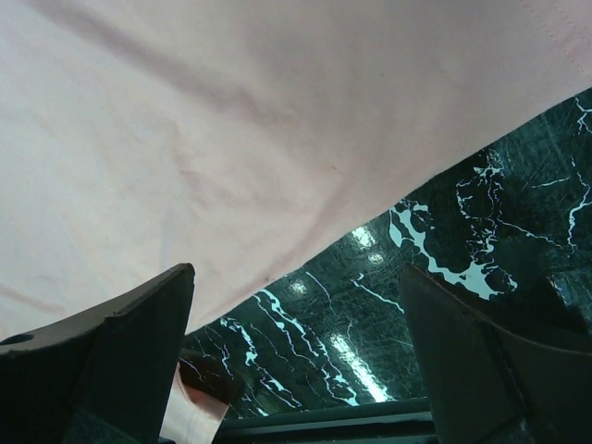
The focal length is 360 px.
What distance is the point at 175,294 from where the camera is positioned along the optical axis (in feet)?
0.419

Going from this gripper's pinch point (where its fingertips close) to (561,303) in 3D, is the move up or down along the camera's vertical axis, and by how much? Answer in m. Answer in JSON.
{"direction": "down", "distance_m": 0.025}

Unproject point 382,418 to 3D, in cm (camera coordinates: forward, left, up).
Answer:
(30.9, -7.1, -16.5)

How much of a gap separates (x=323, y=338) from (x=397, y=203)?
0.130 meters

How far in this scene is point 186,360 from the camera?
14.01 inches

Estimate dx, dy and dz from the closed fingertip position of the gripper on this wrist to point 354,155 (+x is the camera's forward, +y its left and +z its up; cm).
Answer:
(4.6, -3.1, 5.7)

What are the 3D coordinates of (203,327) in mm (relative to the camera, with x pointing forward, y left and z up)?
(320, 85, -90)

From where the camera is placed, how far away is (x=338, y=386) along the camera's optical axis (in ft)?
0.996

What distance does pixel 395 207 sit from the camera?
20.5 cm

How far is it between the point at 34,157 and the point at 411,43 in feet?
0.910

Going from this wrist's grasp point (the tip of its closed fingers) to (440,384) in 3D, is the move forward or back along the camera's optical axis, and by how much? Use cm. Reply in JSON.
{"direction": "back", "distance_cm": 4.1}

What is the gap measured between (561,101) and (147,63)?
21.0cm

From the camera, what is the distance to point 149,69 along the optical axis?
0.207 metres

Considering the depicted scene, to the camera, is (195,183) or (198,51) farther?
(195,183)

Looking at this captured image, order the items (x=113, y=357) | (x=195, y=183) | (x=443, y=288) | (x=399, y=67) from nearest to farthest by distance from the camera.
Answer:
(x=113, y=357) < (x=443, y=288) < (x=399, y=67) < (x=195, y=183)

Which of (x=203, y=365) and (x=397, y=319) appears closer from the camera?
(x=397, y=319)

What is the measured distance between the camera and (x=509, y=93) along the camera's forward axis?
15.9 centimetres

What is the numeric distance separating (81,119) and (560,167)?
28.1 cm

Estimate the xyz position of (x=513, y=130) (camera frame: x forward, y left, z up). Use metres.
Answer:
(0.167, -0.100, 0.044)

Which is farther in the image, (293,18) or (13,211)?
(13,211)

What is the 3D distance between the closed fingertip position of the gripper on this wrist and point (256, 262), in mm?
110

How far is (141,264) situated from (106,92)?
0.137 metres

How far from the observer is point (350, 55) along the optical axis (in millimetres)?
171

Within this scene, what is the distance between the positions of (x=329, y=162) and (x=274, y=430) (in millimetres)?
307

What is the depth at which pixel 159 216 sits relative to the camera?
264 millimetres

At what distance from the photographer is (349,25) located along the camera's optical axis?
16.5 cm

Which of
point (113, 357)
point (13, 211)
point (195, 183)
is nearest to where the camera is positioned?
point (113, 357)
